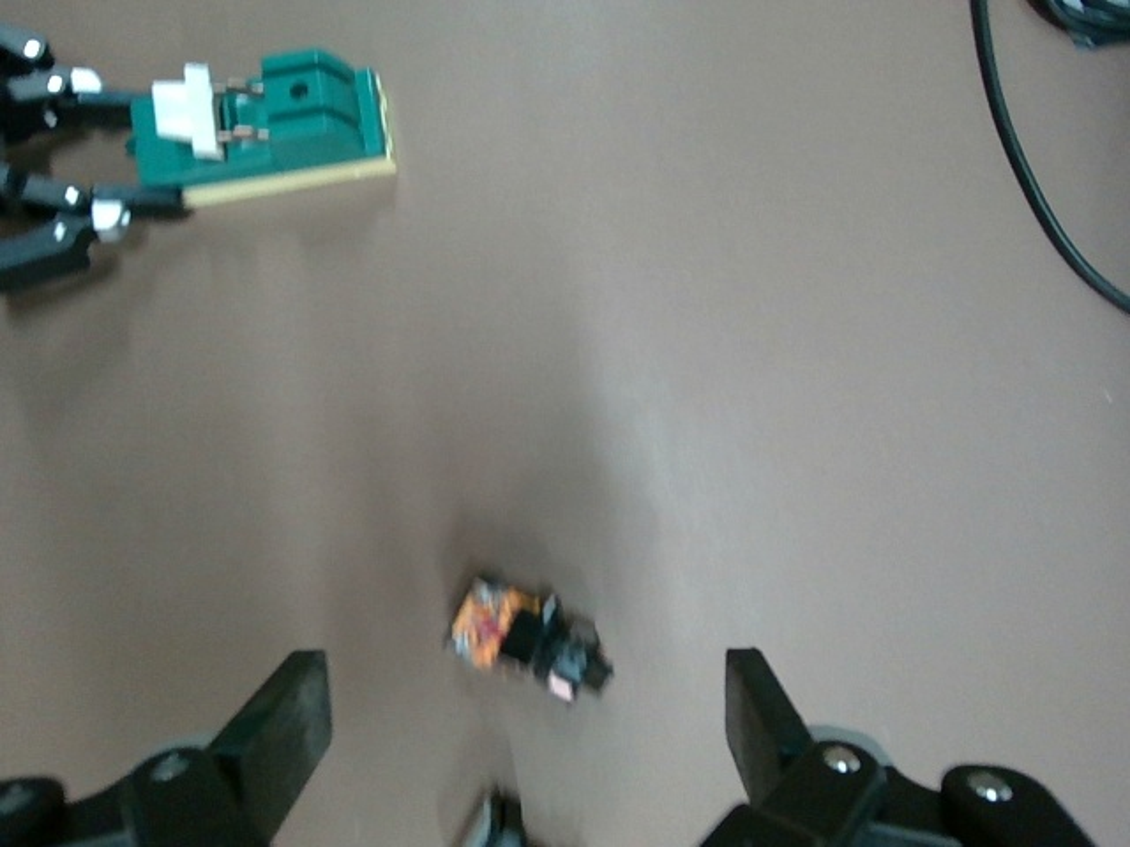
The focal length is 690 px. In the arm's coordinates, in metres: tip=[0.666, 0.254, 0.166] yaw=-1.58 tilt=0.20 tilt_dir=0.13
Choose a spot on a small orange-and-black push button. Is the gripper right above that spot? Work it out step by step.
Small orange-and-black push button: at (527, 641)
Going straight down, the gripper lands at: (555, 573)
Error right in the image ≈ -0.012 m
Error up in the image ≈ -0.026 m
Image right, in the arm's axes = (cos(yaw), sin(yaw)) = (cos(-1.58), sin(-1.58)) = (-0.009, -1.000)
Image up, in the arm's axes = (-sin(yaw), cos(yaw)) = (1.000, -0.009)
Move = error right × image right + error up × image up = -0.012 × (-0.009, -1.000) + (-0.026) × (1.000, -0.009) = (-0.026, 0.012) m
Target = tip + move = (0.666, 0.254) + (-0.026, 0.012) = (0.640, 0.266) m
Length of the move = √((-0.026)² + 0.012²) = 0.029 m
Lined up (within 0.02 m)? 0.029 ≥ 0.02, so no
